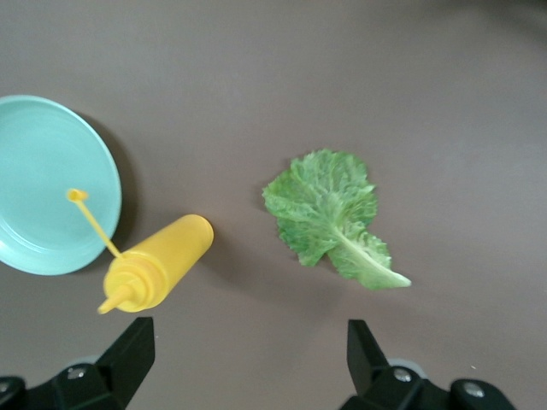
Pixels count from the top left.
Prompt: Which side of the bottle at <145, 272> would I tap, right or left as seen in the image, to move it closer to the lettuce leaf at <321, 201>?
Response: left

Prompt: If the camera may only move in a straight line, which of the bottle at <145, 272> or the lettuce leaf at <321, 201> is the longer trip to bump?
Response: the lettuce leaf

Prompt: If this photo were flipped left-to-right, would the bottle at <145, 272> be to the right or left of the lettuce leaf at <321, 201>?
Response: right

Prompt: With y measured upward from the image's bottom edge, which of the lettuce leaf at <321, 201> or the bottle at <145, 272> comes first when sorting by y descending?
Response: the lettuce leaf

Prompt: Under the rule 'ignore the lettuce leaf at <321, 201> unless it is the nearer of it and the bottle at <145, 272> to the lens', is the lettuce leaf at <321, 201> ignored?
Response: yes

